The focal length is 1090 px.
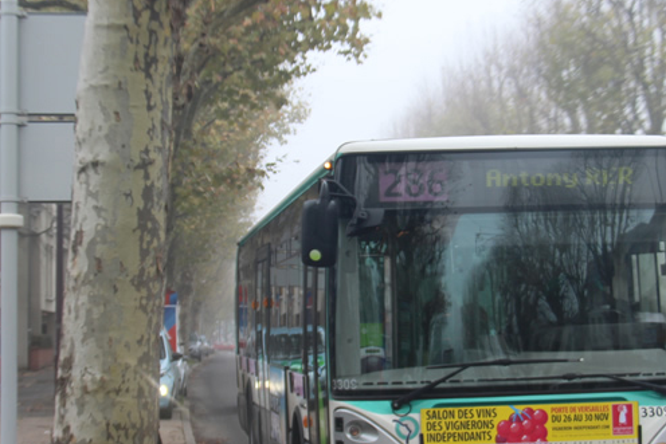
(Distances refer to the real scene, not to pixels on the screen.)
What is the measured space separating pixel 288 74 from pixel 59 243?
5.71 m

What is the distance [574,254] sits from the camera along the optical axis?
23.5ft

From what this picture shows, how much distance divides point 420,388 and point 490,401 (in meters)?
0.46

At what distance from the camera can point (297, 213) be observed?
346 inches

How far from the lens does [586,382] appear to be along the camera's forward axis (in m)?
6.91

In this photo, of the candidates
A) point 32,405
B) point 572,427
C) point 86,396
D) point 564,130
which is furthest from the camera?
point 564,130

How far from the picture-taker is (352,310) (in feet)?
22.6

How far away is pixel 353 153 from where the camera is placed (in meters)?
7.06

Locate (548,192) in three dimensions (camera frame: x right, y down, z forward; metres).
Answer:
(1.41, -0.19, 7.24)

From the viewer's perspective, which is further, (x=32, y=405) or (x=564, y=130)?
(x=564, y=130)

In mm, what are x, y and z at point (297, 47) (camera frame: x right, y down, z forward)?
(-642, -3094, 19641)

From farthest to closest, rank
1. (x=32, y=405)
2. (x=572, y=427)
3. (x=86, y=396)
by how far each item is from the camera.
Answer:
(x=32, y=405)
(x=572, y=427)
(x=86, y=396)

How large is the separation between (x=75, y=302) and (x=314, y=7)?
11.8m

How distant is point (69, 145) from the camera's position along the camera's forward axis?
7.76 m

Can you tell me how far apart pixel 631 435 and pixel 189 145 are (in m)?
16.2

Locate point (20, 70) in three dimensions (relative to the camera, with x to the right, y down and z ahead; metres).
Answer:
(-2.23, -1.08, 7.78)

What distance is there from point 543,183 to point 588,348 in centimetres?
112

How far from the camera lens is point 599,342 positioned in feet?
23.1

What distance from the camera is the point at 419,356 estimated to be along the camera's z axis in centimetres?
683

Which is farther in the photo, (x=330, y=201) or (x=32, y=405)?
(x=32, y=405)

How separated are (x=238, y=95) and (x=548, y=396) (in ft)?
51.1

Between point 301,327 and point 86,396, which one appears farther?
point 301,327

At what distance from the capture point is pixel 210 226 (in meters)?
44.1
